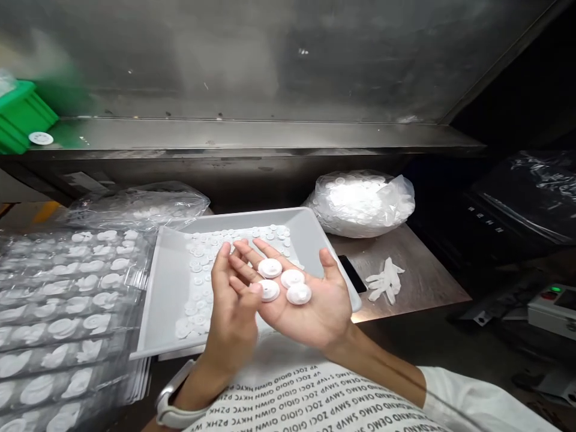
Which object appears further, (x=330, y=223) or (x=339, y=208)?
(x=330, y=223)

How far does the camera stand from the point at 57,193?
0.53 metres

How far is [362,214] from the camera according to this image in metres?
0.47

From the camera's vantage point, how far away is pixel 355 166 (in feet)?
2.30

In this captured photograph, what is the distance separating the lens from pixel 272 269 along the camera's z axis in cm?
21.1

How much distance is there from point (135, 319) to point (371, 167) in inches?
34.27

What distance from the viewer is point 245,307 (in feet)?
0.54

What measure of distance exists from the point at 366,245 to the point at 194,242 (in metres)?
0.58

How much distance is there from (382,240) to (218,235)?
23.13 inches

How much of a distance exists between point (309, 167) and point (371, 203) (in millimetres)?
271

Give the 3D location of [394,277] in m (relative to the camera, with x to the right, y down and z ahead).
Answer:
(0.326, 0.254, 0.618)

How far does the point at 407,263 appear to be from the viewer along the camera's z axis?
68.2 centimetres

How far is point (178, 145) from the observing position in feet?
1.11

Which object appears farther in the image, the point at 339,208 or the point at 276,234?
the point at 276,234

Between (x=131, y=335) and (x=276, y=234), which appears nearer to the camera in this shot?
(x=131, y=335)

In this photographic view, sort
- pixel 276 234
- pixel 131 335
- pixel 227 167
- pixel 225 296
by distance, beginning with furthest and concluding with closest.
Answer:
pixel 276 234 → pixel 227 167 → pixel 131 335 → pixel 225 296

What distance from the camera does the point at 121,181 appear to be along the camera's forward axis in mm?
534

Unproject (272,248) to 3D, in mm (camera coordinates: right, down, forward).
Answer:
(-20, 53, 236)

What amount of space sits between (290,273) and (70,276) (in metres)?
0.48

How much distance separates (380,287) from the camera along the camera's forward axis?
1.944ft

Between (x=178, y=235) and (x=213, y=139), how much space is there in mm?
389

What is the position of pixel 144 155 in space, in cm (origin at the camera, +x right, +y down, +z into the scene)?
(-26.8, -15.1, 34.3)

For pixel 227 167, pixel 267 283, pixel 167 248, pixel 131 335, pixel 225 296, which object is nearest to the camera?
pixel 225 296
